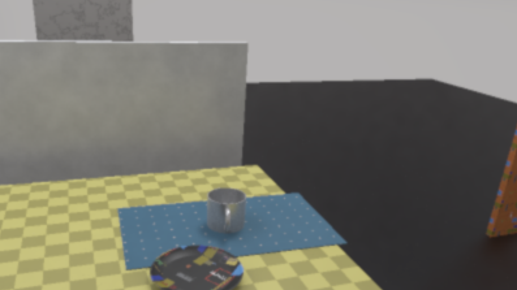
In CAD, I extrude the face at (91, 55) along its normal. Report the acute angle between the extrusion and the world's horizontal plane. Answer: 0 degrees.
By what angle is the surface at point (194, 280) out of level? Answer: 0 degrees.
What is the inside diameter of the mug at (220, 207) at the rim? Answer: 81 mm.
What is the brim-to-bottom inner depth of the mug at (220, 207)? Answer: 68 mm.
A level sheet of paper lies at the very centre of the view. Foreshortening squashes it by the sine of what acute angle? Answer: 19 degrees.
